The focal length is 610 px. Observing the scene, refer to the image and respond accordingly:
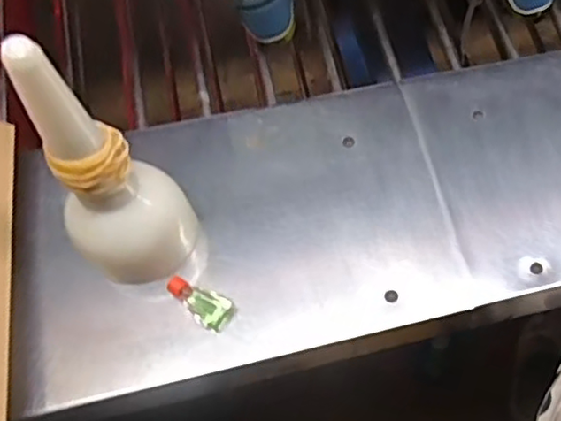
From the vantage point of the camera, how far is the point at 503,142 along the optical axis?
0.537m

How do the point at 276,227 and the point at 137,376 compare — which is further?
the point at 276,227

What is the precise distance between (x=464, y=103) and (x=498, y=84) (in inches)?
1.57

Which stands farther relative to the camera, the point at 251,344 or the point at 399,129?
the point at 399,129

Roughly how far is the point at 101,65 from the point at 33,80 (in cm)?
108.1

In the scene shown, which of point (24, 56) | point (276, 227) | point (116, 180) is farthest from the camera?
point (276, 227)

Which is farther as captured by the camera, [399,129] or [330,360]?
[399,129]

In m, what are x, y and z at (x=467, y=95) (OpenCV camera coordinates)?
(0.176, -0.108, 0.573)

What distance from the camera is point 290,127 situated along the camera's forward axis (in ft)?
1.904

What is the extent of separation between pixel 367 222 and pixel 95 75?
1.023 metres

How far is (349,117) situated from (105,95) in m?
0.941

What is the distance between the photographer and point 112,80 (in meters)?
1.437

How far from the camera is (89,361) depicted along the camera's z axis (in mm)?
496

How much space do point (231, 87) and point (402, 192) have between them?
1.190 metres

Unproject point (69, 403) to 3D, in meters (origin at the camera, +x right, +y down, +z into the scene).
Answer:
(-0.150, 0.144, 0.476)

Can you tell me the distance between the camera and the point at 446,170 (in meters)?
0.529

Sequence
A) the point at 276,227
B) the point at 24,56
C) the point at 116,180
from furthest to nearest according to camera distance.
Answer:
1. the point at 276,227
2. the point at 116,180
3. the point at 24,56

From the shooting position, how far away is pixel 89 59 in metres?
1.430

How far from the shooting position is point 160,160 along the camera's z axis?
57.1cm

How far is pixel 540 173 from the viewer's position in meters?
0.517

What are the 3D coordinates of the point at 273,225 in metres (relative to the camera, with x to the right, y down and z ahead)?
(-0.002, 0.015, 0.528)

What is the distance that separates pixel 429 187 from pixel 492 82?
133 mm

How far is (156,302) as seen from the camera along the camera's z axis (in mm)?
514
